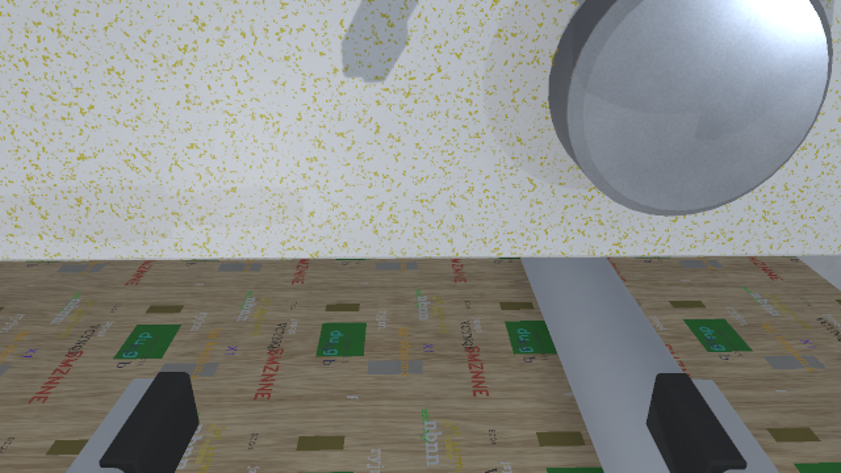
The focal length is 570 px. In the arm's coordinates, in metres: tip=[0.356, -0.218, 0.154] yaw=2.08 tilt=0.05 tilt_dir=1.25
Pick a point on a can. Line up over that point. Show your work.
Can: pixel (687, 96)
Where the gripper would land: (411, 185)
Offset right in the image ≈ 0.088 m
Offset up in the image ≈ 0.043 m
Image right, in the arm's axes = (cos(yaw), sin(yaw)) = (cos(2.08), sin(2.08)) = (-0.487, 0.873)
Image up, in the arm's axes = (-sin(yaw), cos(yaw)) = (-0.873, -0.487)
Move = offset right × image right + offset up × image up = 0.088 × (-0.487, 0.873) + 0.043 × (-0.873, -0.487) = (-0.080, 0.056) m
New position = tip + move = (0.356, -0.218) + (-0.080, 0.056) = (0.276, -0.162) m
Length of the move = √((-0.080)² + 0.056²) = 0.098 m
Lined up before the move (within 0.02 m)? 0.098 ≥ 0.02, so no
